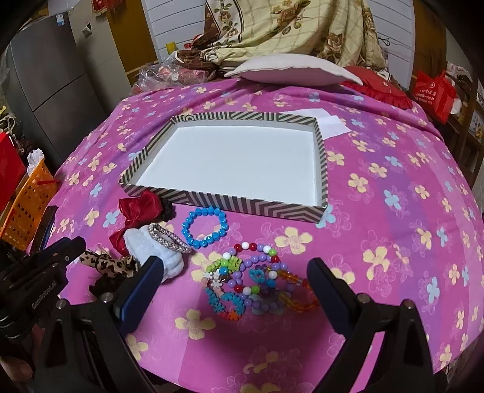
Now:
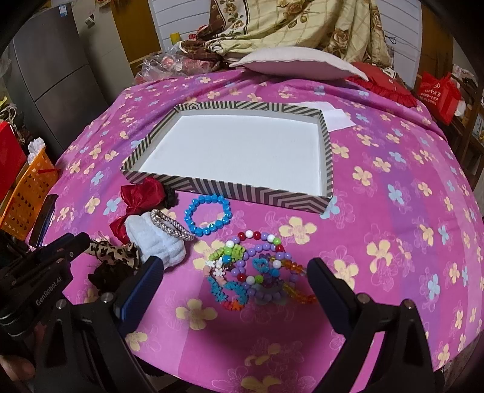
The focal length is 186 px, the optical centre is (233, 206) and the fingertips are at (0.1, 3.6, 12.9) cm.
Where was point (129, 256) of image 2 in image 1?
[128, 268]
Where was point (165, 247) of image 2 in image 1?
[163, 260]
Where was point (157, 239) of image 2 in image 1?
[155, 252]
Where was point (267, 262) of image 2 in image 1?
[263, 273]
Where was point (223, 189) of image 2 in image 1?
[218, 201]
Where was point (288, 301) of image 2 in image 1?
[284, 310]
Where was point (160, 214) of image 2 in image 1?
[158, 227]
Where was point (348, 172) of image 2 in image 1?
[343, 179]
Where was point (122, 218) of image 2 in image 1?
[121, 231]
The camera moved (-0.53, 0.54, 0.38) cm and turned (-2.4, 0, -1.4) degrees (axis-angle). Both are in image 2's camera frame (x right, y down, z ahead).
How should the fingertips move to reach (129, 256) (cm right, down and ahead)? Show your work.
In image 1: (128, 268)
Lens distortion: too large to triangulate
Depth by eye ≈ 17.3 cm
Right of the camera ≈ -11.3 cm
Down from the camera ≈ 5.4 cm
Offset = (right, down, depth) - fingertips = (-11.3, 5.4, 17.3) - (0.1, 3.6, 12.9) = (-11.4, 1.8, 4.4) cm
Would the fingertips close on that exact spot? no
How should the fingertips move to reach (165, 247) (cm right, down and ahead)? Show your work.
In image 1: (163, 260)
Lens distortion: small
Corrected for the turn = (163, 260) rotated by (2.4, 0, 1.4) degrees = (163, 250)
Shift in y = 250 - 247 = 3 px, too small to triangulate
Depth by eye ≈ 18.5 cm
Right of the camera ≈ -7.3 cm
Down from the camera ≈ 4.4 cm
Offset = (right, down, depth) - fingertips = (-7.3, 4.4, 18.5) - (0.1, 3.6, 12.9) = (-7.4, 0.8, 5.6) cm
Would the fingertips close on that exact spot? no
